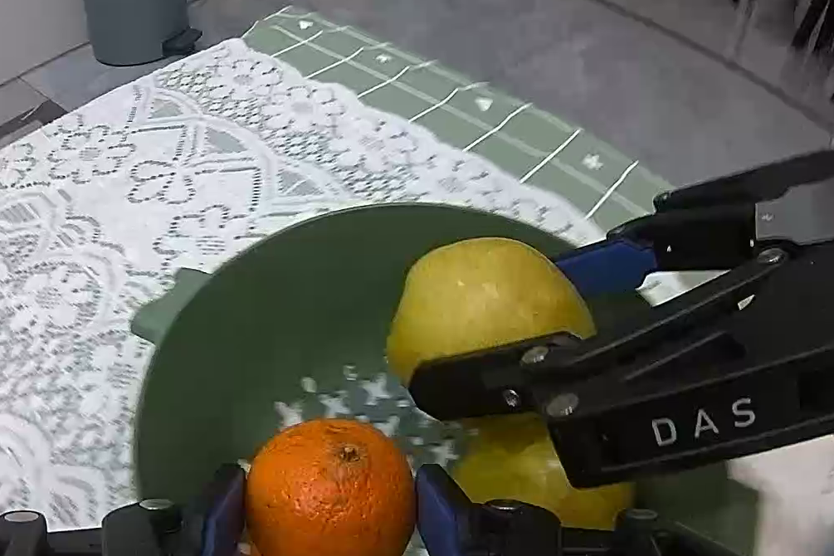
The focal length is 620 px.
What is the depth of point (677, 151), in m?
1.188
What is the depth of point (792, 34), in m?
1.931
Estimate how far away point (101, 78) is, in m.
1.288
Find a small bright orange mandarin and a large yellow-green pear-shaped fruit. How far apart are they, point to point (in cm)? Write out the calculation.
Small bright orange mandarin: pixel (331, 509), depth ≈ 13.2 cm
Large yellow-green pear-shaped fruit: pixel (474, 292), depth ≈ 17.7 cm
Difference in the image plane ≈ 6.5 cm
Depth difference = 17.7 − 13.2 = 4.5 cm
Distance = √(difference in the image plane² + depth difference²) = √(6.5² + 4.5²) = 7.9 cm
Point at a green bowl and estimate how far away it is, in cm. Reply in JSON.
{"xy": [271, 341], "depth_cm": 24.8}
